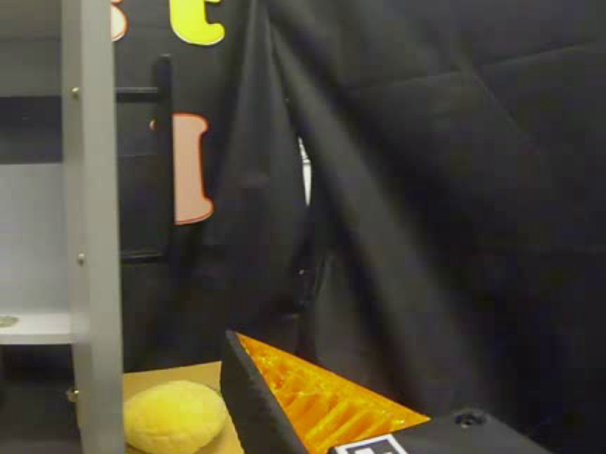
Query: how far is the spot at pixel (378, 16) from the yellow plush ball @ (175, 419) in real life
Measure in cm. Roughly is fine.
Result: 98 centimeters.
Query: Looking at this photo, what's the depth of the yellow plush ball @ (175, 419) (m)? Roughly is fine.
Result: 0.65 meters.
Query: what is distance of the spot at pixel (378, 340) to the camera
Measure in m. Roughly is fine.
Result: 1.04 meters.
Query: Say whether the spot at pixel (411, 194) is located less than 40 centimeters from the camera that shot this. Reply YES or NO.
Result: NO.
